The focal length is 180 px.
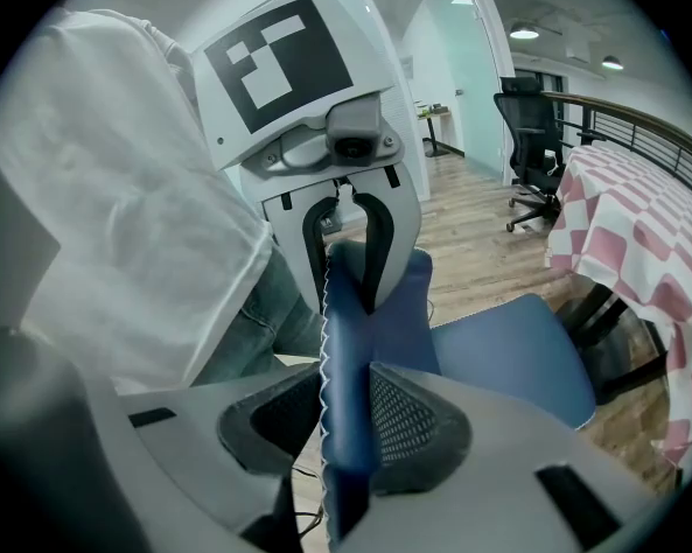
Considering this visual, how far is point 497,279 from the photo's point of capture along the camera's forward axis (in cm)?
84.9

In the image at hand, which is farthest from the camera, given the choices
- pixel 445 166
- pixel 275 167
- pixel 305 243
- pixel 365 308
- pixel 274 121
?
pixel 445 166

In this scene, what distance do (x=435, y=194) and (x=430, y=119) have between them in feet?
6.104

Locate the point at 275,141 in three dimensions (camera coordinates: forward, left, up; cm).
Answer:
(8.0, 3.9, 7.4)

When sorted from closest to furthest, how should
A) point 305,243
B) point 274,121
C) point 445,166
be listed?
1. point 274,121
2. point 305,243
3. point 445,166

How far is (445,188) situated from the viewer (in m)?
1.644

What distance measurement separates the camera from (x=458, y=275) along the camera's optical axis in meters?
0.976

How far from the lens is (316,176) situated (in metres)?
0.095

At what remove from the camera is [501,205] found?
46.98 inches

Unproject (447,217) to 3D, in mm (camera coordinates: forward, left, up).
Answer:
(1342, -868, 504)

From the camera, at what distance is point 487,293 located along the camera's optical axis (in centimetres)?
83.1

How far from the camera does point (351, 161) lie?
8.7 centimetres

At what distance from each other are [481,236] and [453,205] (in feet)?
1.585

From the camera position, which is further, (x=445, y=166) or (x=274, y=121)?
(x=445, y=166)

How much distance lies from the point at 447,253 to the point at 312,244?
48.80 inches

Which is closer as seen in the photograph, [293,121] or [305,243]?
[293,121]

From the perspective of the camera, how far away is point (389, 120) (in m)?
1.140

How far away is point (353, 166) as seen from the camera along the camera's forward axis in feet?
0.303

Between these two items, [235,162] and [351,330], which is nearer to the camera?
[235,162]

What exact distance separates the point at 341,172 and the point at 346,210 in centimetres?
180.4

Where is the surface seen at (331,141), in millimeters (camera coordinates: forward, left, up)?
(70, 7, 63)

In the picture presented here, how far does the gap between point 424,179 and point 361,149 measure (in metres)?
1.797

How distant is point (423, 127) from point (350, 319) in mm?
3823
